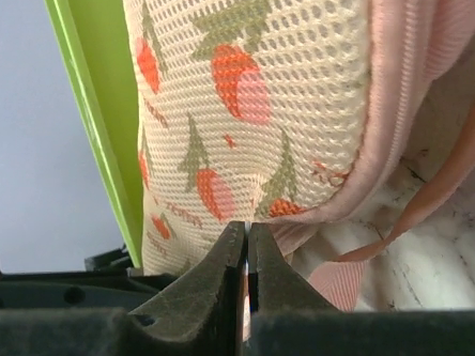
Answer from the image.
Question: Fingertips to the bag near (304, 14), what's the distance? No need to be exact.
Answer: Approximately 8 cm

